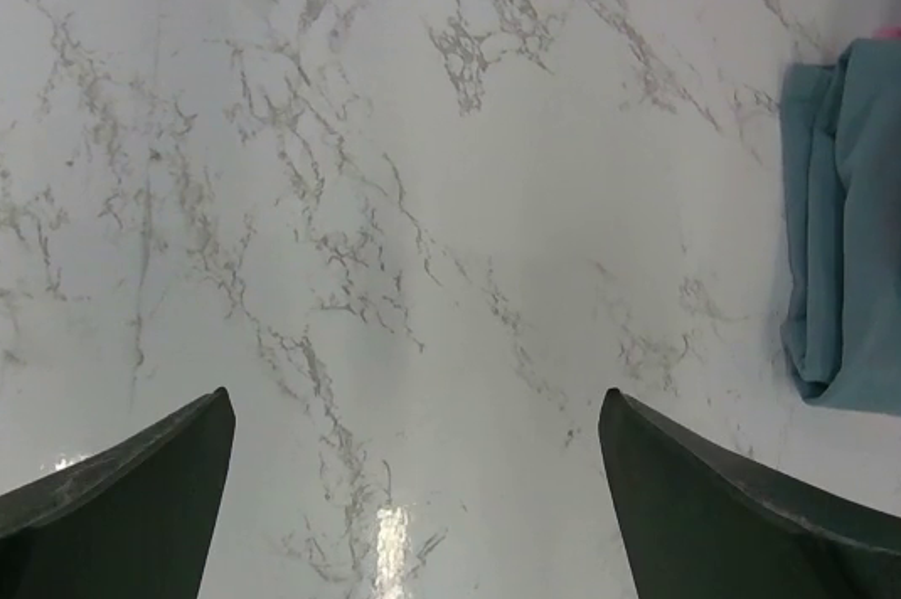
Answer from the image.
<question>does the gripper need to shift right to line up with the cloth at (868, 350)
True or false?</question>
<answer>True.</answer>
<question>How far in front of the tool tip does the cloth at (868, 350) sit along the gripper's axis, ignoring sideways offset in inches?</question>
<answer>4.1</answer>
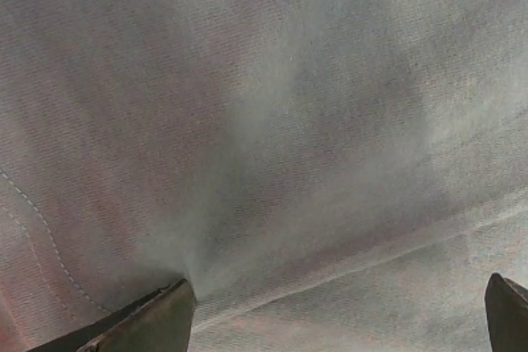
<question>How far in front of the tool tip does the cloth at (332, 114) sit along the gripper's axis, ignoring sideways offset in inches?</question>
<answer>1.2</answer>
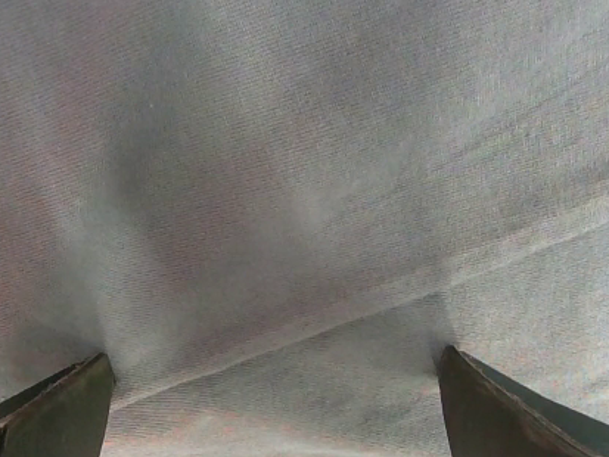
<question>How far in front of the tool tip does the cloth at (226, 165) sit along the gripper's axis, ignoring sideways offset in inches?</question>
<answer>0.9</answer>
